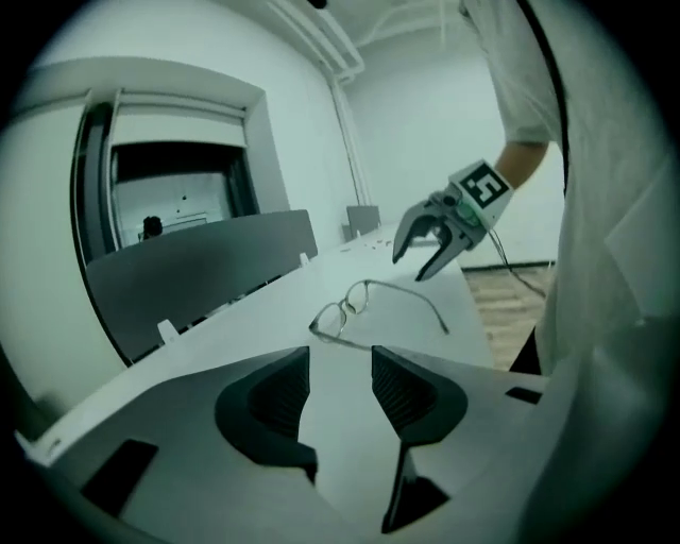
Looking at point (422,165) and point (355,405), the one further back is point (422,165).
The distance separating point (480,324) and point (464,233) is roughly 13.0 cm.
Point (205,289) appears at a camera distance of 37.6 cm.
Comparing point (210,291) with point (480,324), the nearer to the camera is point (480,324).
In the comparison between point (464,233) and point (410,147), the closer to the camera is point (464,233).
